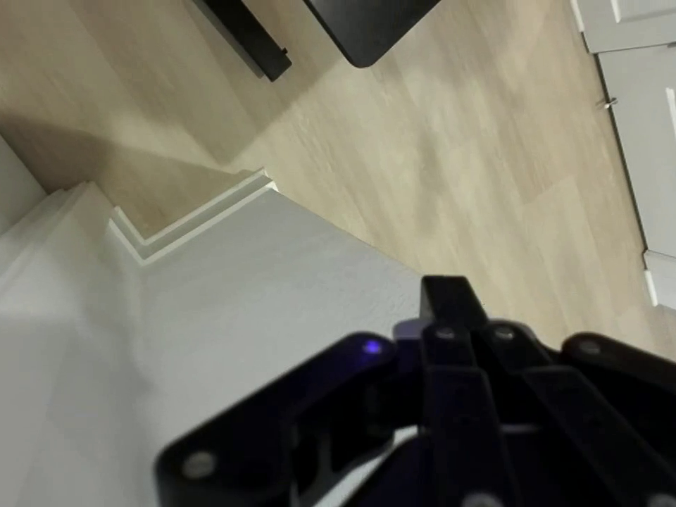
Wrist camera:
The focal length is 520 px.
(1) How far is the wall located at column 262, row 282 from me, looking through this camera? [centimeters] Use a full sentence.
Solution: The wall located at column 262, row 282 sits 81.2 cm from the camera.
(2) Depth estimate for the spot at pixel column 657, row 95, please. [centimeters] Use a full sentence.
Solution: From the viewpoint of this photo, the spot at pixel column 657, row 95 is 171.1 cm away.
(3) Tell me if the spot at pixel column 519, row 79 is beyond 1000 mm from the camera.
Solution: yes
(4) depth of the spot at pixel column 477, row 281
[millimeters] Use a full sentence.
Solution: The estimated depth of the spot at pixel column 477, row 281 from the camera is 1866 mm.
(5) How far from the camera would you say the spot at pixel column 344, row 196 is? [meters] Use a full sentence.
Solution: The camera sees the spot at pixel column 344, row 196 at a depth of 1.567 m.
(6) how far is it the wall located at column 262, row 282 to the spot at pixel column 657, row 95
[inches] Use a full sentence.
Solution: The estimated distance from the spot at pixel column 657, row 95 to the wall located at column 262, row 282 is 62.8 in.
